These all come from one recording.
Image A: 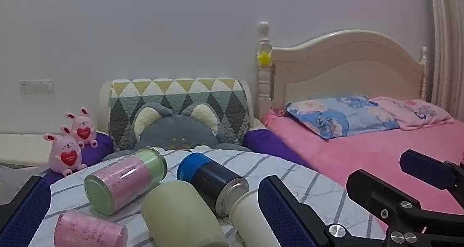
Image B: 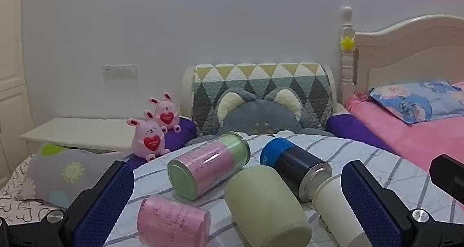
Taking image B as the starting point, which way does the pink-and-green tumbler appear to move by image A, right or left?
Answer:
left
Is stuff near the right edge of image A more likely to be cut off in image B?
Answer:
yes
